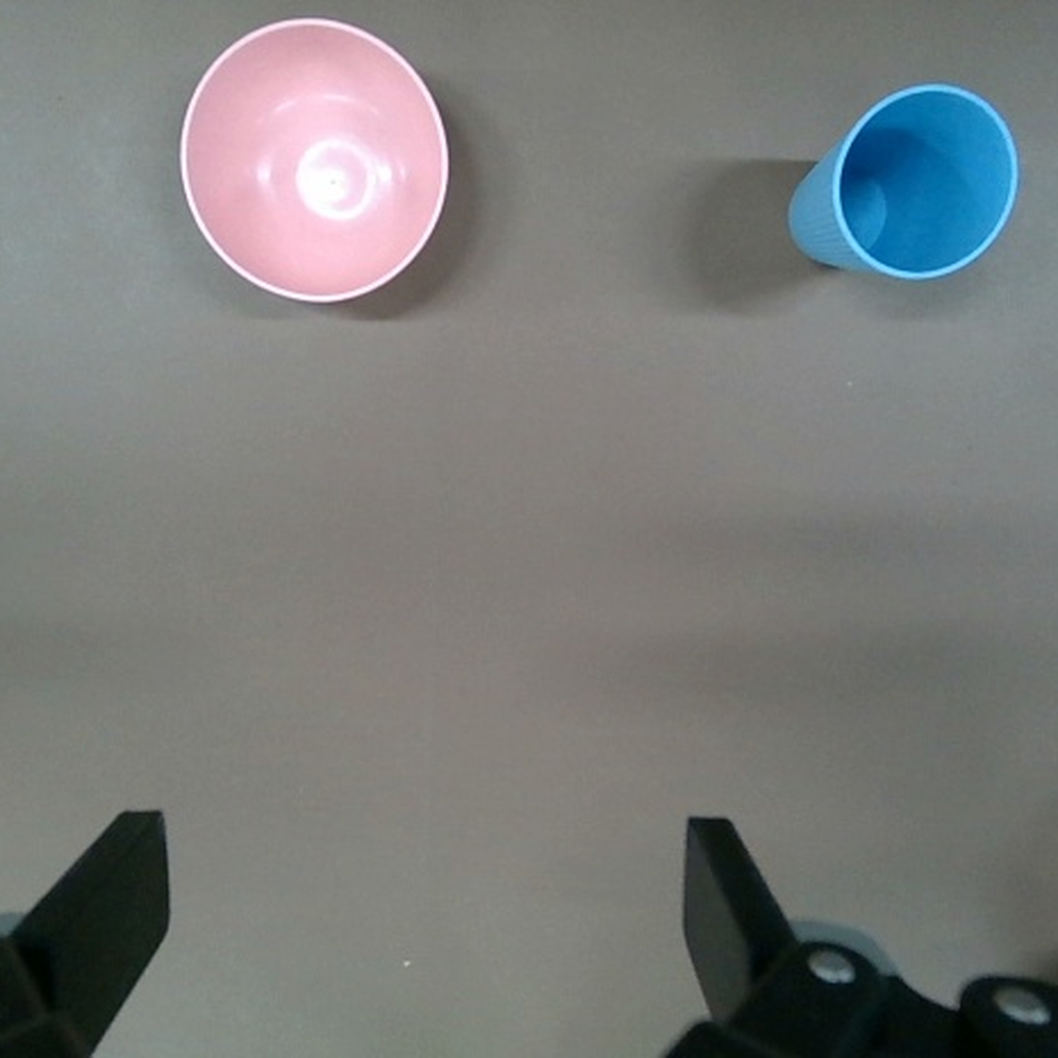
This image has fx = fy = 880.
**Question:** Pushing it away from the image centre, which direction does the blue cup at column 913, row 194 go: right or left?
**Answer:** right

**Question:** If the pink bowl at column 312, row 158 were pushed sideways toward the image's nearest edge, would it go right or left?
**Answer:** left

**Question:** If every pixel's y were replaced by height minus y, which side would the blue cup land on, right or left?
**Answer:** right

